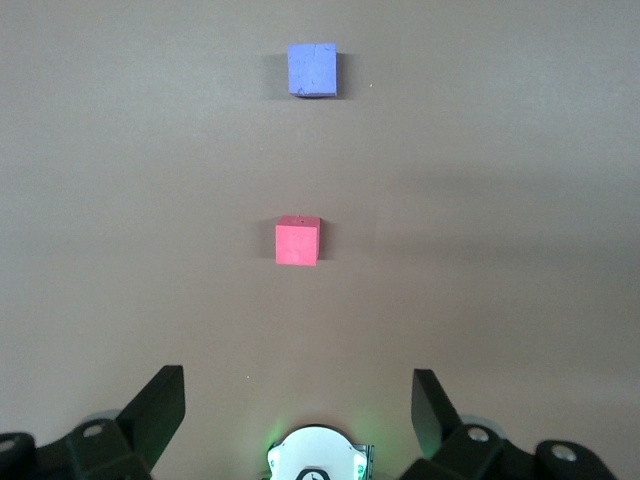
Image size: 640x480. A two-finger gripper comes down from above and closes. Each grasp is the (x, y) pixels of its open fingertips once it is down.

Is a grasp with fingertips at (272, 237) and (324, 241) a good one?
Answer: Yes

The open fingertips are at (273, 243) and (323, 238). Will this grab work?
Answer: Yes

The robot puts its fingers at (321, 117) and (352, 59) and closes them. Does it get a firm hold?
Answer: No

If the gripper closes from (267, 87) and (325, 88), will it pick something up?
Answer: No

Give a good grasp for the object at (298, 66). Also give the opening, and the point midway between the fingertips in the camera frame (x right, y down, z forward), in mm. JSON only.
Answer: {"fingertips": [[284, 72], [343, 71]], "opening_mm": 79, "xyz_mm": [-13, -231, 518]}

